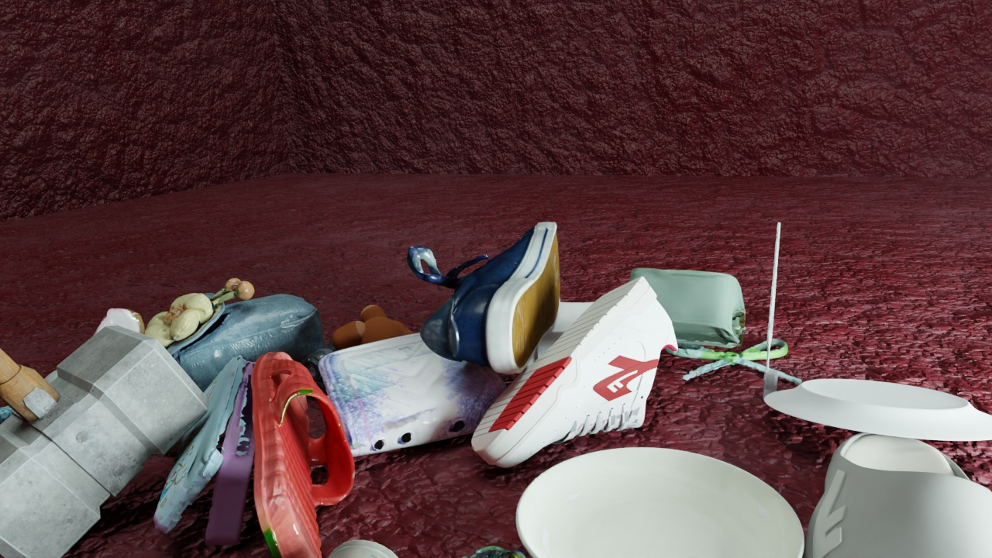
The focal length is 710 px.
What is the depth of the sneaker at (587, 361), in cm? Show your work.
Opposite edges: (656, 295), (490, 464)
Physical size across the view ≈ 21.4 cm
Size in pixels = sqrt((656 - 490)^2 + (464 - 295)^2) = 237 px
Distance = focal length * physical size / size in pixels = 710 * 21.4 / 237 = 64.1 cm
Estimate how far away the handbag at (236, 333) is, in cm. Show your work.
Opposite edges: (167, 351), (316, 309)
Physical size across the view ≈ 17.7 cm
Size in pixels = sqrt((316 - 167)^2 + (351 - 309)^2) = 155 px
Distance = focal length * physical size / size in pixels = 710 * 17.7 / 155 = 81.1 cm
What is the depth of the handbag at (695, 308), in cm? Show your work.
Opposite edges: (630, 277), (739, 284)
Physical size across the view ≈ 12.4 cm
Size in pixels = sqrt((739 - 630)^2 + (284 - 277)^2) = 109 px
Distance = focal length * physical size / size in pixels = 710 * 12.4 / 109 = 80.8 cm
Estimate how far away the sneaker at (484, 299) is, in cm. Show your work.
Opposite edges: (407, 264), (559, 264)
Physical size across the view ≈ 15.9 cm
Size in pixels = 559 - 407 = 152 px
Distance = focal length * physical size / size in pixels = 710 * 15.9 / 152 = 74.3 cm
